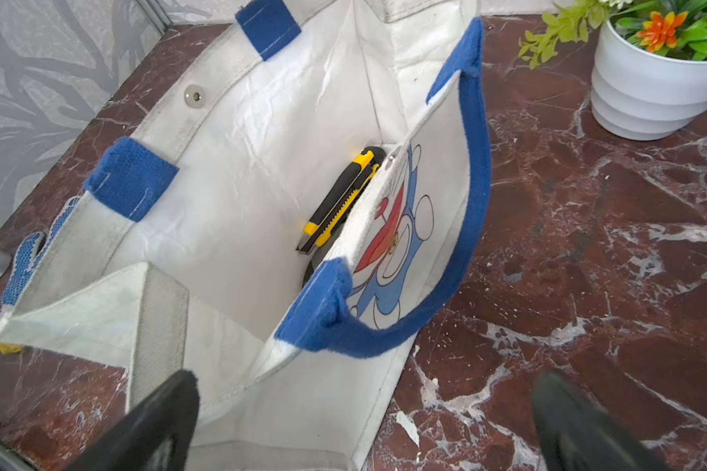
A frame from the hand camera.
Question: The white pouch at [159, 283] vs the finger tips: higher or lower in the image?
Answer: Higher

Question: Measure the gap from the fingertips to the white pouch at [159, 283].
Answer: Around 11.2 centimeters

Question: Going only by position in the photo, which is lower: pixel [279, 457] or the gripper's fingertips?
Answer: Pixel [279, 457]

